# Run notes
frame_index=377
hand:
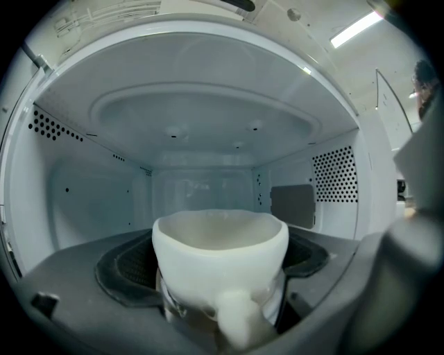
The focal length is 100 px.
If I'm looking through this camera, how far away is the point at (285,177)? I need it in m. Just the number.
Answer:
0.18
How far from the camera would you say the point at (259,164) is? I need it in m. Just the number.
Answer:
0.25
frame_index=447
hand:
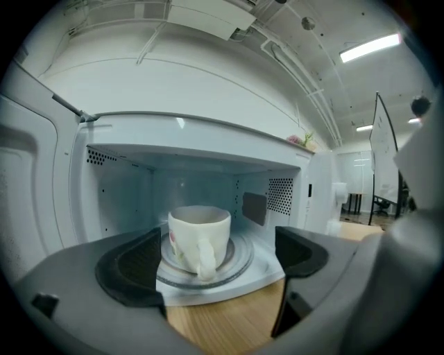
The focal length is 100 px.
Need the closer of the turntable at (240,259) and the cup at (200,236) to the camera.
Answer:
cup
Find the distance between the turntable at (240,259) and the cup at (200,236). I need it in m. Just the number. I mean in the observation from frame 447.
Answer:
0.11
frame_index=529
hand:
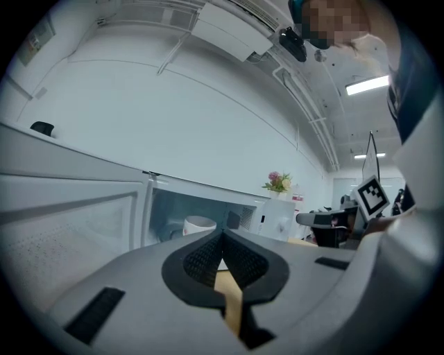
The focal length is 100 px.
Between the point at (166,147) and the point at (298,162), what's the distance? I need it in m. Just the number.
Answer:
2.47
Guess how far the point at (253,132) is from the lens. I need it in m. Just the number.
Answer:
1.34
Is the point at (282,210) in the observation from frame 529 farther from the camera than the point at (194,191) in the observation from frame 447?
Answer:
no
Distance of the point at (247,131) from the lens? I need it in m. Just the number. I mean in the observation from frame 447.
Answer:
0.11
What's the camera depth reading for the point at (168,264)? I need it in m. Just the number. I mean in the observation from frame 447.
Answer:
0.14
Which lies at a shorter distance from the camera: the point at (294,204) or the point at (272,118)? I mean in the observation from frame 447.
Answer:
point at (294,204)
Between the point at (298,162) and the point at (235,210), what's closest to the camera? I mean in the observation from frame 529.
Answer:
point at (235,210)
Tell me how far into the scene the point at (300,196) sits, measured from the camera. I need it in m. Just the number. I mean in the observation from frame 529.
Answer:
1.54
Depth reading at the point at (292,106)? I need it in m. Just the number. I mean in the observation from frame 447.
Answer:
1.69
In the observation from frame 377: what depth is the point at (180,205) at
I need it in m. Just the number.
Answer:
0.26
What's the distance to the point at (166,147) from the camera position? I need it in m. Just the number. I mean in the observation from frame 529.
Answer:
0.85
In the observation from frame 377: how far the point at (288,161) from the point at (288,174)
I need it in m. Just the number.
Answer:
0.02
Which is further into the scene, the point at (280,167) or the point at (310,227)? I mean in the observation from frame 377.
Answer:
point at (280,167)
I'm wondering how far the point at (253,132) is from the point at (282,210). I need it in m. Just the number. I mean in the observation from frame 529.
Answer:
1.29
